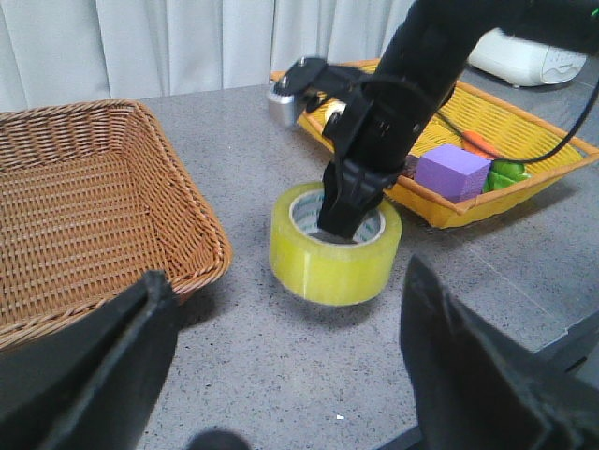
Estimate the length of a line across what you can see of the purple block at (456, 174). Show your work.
True size: about 7.9 cm
Opposite edges: (419, 159), (482, 185)
Apparent size = sqrt((482 - 419)^2 + (185 - 159)^2) = 68 px
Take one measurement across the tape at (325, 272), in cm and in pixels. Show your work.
True size: about 10.3 cm
Opposite edges: (271, 229), (392, 262)
Apparent size = sqrt((392 - 271)^2 + (262 - 229)^2) = 125 px
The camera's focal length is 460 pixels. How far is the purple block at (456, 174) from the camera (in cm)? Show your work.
Depth = focal length * true size / apparent size = 460 * 7.9 / 68 = 53.4 cm
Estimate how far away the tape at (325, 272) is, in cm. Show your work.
Depth = focal length * true size / apparent size = 460 * 10.3 / 125 = 37.9 cm
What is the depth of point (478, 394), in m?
0.08
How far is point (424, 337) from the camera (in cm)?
10.0
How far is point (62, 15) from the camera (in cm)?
62.9
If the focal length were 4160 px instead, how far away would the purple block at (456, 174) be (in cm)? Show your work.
Depth = focal length * true size / apparent size = 4160 * 7.9 / 68 = 483.3 cm
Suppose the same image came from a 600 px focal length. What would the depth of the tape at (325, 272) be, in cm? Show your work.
Depth = focal length * true size / apparent size = 600 * 10.3 / 125 = 49.4 cm
